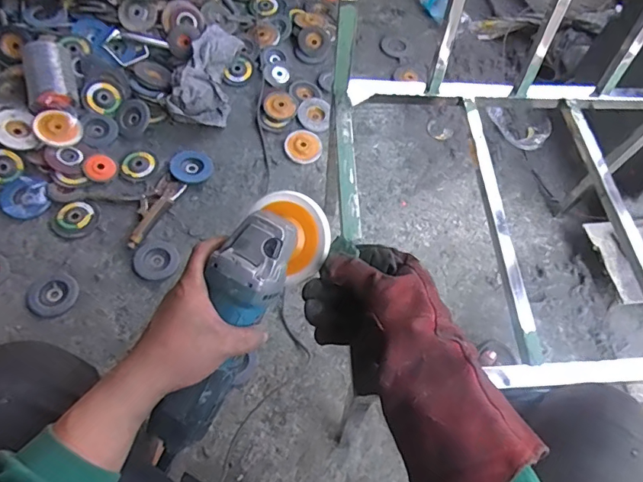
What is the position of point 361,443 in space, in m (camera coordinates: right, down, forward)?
(0.082, 0.397, 0.908)

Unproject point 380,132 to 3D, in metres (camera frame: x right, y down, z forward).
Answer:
(0.163, -0.297, 1.238)

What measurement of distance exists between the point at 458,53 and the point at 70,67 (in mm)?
1054

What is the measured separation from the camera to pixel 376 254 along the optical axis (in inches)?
18.05

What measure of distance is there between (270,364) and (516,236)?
66.9cm

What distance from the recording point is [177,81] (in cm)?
116.3

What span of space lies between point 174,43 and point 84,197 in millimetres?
478

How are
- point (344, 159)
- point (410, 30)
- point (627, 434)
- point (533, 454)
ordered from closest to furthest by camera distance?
point (533, 454) → point (627, 434) → point (344, 159) → point (410, 30)

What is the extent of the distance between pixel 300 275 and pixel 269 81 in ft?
3.059

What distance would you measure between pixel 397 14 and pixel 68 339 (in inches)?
50.31

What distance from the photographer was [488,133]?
49.41 inches

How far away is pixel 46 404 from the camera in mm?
421

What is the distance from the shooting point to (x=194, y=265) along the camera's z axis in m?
0.430

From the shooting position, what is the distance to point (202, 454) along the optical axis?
0.891m

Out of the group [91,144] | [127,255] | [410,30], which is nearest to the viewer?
[127,255]

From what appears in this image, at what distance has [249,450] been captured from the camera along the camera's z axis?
89.5 cm

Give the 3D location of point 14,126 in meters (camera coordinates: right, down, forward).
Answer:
(-0.683, -0.258, 1.076)

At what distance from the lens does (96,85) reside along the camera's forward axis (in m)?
1.140

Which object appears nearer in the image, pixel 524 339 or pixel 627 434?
pixel 627 434

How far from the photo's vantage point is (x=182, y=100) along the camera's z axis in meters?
1.127

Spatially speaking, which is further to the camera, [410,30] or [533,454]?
[410,30]

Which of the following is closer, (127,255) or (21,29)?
(127,255)

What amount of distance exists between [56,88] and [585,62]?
4.163 ft
